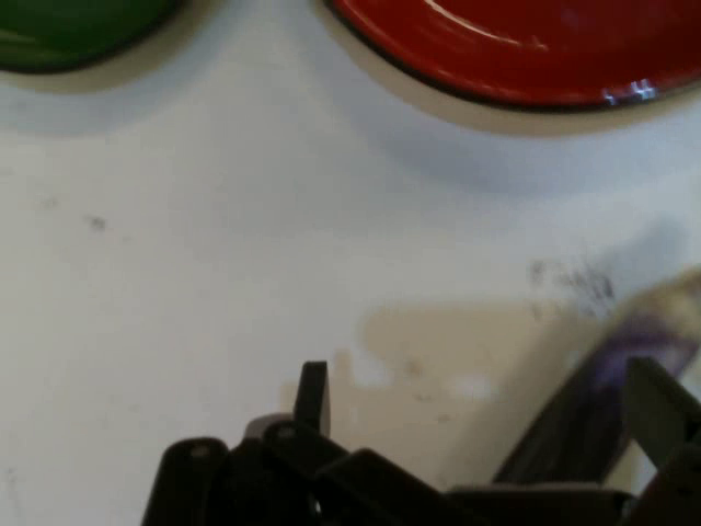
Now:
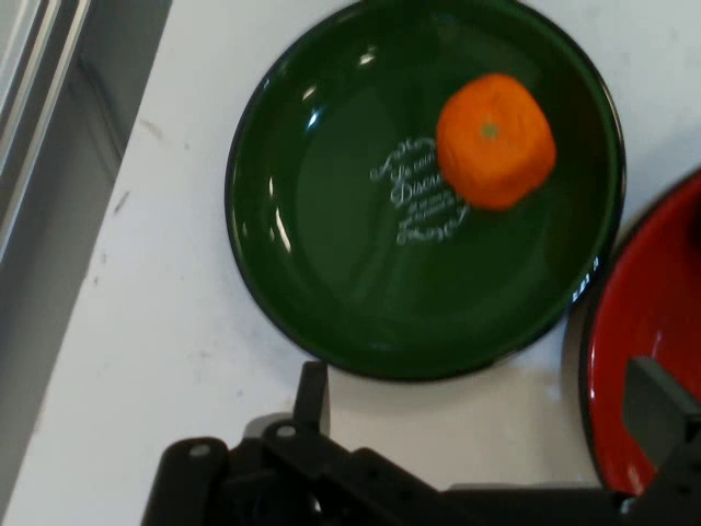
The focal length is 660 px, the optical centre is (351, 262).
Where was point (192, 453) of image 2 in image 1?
on the gripper
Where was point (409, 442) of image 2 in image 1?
[192, 127]
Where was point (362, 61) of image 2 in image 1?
out of view
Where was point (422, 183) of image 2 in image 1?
out of view
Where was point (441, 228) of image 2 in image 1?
out of view
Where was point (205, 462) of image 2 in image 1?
on the gripper
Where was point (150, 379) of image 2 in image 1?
out of view
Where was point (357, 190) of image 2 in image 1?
out of view
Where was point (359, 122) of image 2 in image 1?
out of view
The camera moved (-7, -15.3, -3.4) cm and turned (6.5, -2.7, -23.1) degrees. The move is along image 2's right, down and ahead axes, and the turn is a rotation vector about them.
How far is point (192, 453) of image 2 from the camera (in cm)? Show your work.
In image 1: it moves with the camera, so can't triangulate
Depth: about 12.1 cm
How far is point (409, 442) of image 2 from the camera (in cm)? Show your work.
In image 1: (192, 127)
Lens distortion: small
Corrected for the turn = (192, 127) rotated by (-6.5, 2.7, 23.1) degrees = (276, 159)
Parallax in y = 159 - 442 = -283 px
Pixels from centre = 159 - 262 = -103 px
Depth = (focal length * move down - pixels from centre * move ahead) / parallax = (660 * (-15.3) - (-103) * (-3.4)) / (-283) = (-10098 - 350.2) / (-283) = -10448.2 / (-283) = 36.9 cm
